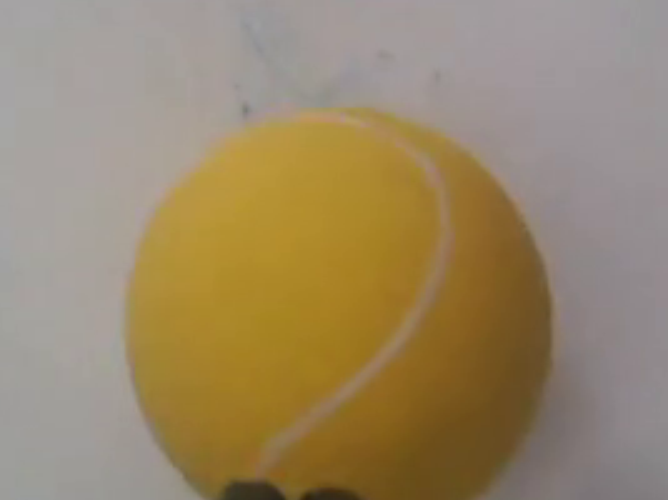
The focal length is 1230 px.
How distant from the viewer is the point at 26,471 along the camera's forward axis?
201 mm

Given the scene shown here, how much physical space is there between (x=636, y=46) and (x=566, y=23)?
12 millimetres

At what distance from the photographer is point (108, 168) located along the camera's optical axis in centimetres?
19.9

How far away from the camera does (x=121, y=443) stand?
20.2 centimetres

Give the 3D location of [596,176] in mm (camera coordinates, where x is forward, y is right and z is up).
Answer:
(207, 44, 12)

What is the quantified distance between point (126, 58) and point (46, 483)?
0.071 m

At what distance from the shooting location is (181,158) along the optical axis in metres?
0.200

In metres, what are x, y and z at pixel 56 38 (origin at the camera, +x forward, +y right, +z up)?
(0.197, -0.045, 0.034)

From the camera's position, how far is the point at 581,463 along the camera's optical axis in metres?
0.210

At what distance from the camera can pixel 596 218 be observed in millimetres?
207

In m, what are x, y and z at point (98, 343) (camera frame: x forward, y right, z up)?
(0.201, -0.039, -0.015)

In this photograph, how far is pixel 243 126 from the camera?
0.200 meters

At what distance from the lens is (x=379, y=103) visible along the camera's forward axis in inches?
7.97

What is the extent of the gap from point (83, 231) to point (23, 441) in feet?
0.118

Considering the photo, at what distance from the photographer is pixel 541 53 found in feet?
0.671
